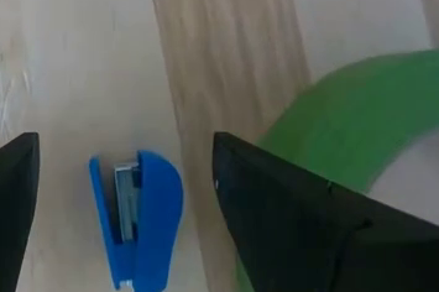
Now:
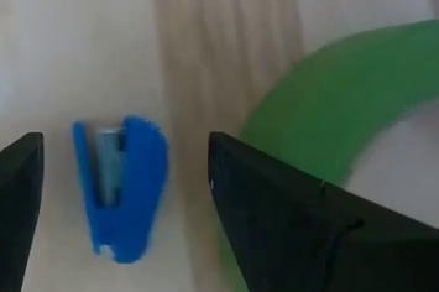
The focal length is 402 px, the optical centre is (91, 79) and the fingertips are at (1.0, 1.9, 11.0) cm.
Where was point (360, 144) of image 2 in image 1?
[371, 172]
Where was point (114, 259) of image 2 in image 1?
out of view
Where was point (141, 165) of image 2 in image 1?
[157, 200]
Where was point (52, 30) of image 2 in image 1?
[65, 67]
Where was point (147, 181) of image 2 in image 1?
[164, 216]
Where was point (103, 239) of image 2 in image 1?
[122, 274]
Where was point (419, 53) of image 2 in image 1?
[423, 85]
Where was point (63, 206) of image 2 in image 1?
[83, 244]
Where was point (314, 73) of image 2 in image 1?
[321, 100]
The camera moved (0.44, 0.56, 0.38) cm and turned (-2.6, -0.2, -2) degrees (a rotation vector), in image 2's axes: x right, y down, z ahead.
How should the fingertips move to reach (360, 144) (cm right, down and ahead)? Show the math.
Same point in image 1: (371, 172)
Lens distortion: small
Corrected for the turn = (371, 172) rotated by (2.6, 0.2, 2) degrees = (367, 163)
Disparity in y = 163 − 144 = 19 px
Pixels from centre = 163 − 79 = 84 px
Depth = (focal length × move down − pixels from centre × move ahead) ÷ disparity = (402 × 0.56 − 84 × 0.38) ÷ 19 = (225.12 − 31.92) ÷ 19 = 193.2 ÷ 19 = 10.2 cm
Right of the camera = (x − centre x) × depth ÷ focal length = (360 − 91) × 10.2 ÷ 402 = 6.8 cm
Down from the camera = (y − centre y) × depth ÷ focal length = (144 − 79) × 10.2 ÷ 402 = 1.6 cm
Offset = (right, down, depth) − fingertips = (6.8, 1.6, 10.2) − (1.0, 1.9, 11.0) = (5.8, -0.3, -0.8) cm
Between the fingers? no
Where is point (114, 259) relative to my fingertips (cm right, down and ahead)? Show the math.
Same point in image 1: out of view, so can't triangulate
Depth ≈ 11.3 cm
Right of the camera = (x − centre x) × depth ÷ focal length = (114 − 91) × 11.3 ÷ 402 = 0.6 cm
Down from the camera = (y − centre y) × depth ÷ focal length = (259 − 79) × 11.3 ÷ 402 = 5.1 cm
Offset = (right, down, depth) − fingertips = (0.6, 5.1, 11.3) − (1.0, 1.9, 11.0) = (-0.4, 3.2, 0.3) cm
Between the fingers? no
